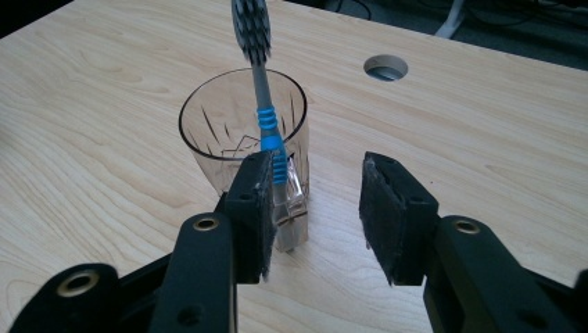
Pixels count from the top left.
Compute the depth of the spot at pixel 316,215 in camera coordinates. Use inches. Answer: Looks like 9.7 in.
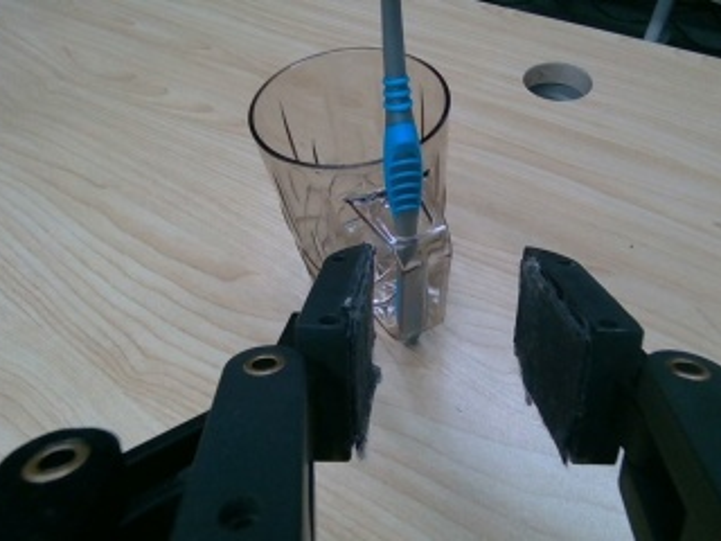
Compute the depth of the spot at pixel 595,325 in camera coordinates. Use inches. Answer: Looks like 2.8 in.
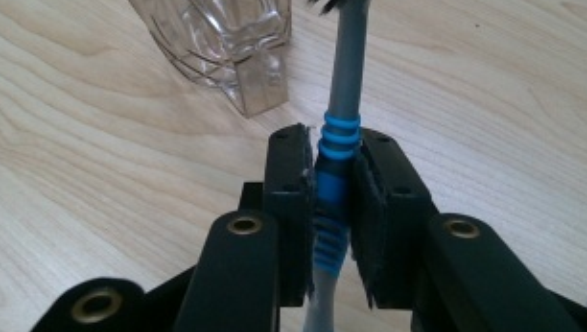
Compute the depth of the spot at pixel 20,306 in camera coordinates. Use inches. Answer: Looks like 7.6 in.
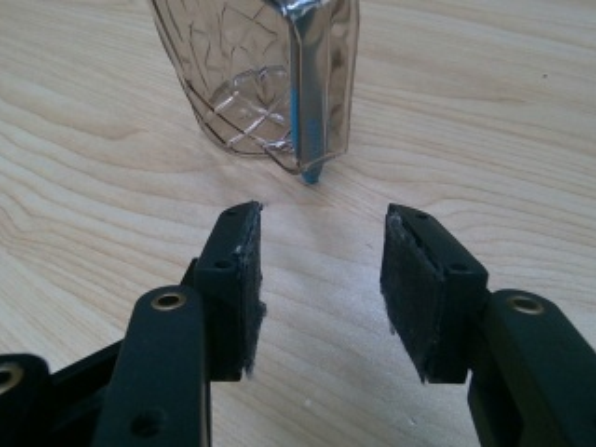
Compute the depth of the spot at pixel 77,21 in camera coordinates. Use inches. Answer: Looks like 10.9 in.
